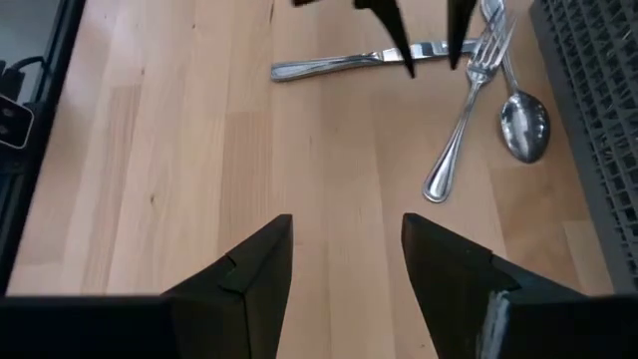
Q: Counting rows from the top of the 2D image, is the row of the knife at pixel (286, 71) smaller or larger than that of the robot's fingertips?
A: smaller
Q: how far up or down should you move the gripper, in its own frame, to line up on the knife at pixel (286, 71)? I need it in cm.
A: up: 4.1
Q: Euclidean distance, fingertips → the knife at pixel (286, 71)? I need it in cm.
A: 25.1
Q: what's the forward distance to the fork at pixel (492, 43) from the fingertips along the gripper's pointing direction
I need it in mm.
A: 245
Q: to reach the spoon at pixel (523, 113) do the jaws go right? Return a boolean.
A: true
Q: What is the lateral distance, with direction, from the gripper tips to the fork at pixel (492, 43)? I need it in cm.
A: right: 16.0
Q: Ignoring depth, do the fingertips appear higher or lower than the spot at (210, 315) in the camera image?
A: higher
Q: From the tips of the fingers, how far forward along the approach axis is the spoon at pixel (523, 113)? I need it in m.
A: 0.186
